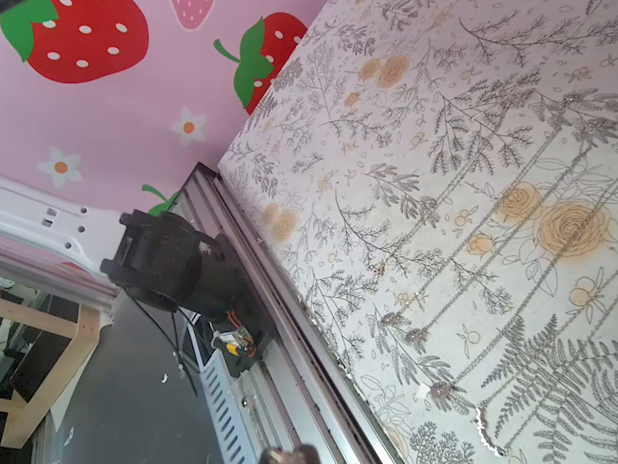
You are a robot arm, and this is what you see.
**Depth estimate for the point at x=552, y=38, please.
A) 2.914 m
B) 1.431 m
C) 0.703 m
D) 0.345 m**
D

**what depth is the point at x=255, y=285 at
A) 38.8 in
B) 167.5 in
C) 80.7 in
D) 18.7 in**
D

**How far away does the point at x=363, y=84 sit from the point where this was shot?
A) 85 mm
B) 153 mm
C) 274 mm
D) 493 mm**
D

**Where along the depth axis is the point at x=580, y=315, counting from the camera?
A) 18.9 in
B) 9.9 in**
B

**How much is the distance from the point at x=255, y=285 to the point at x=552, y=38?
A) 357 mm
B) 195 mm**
A

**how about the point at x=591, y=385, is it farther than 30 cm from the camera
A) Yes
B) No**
B

